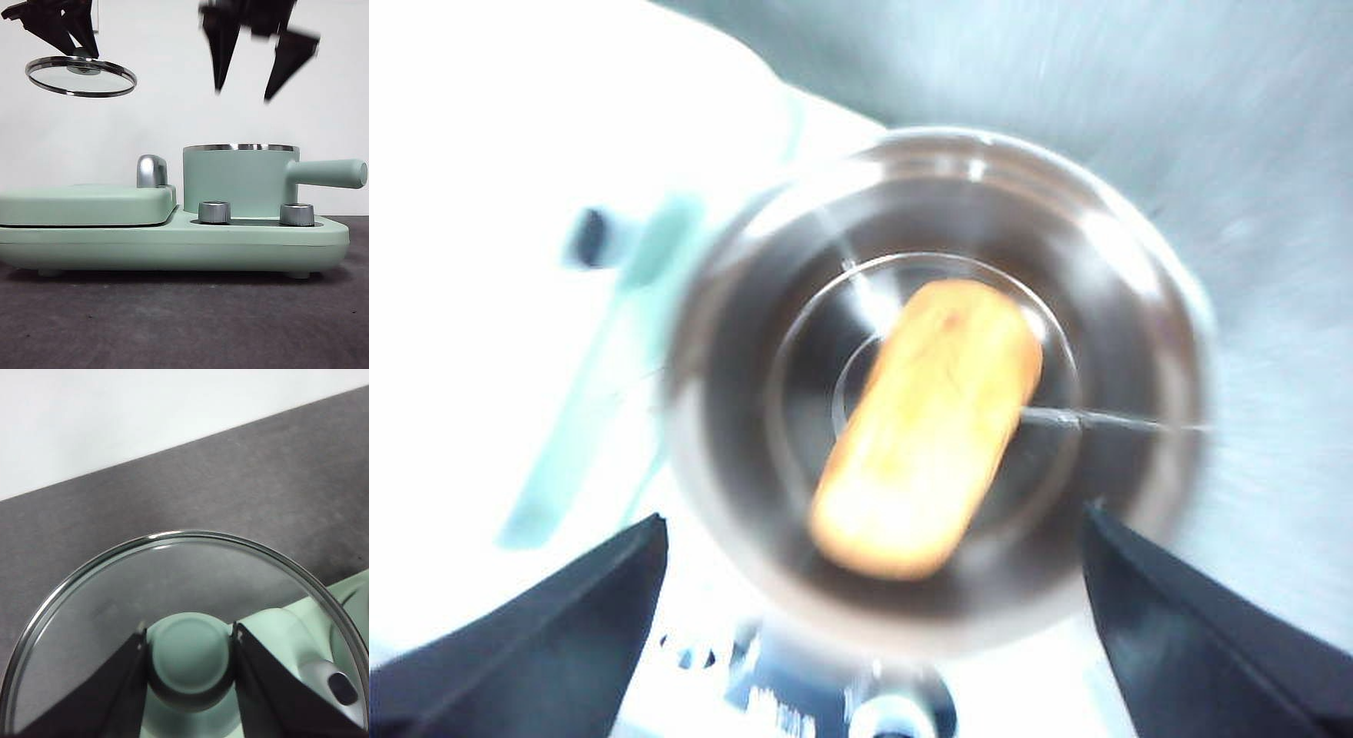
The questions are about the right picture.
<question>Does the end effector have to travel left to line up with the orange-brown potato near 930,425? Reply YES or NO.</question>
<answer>NO</answer>
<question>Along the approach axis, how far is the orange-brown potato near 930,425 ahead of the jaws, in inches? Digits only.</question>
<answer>3</answer>
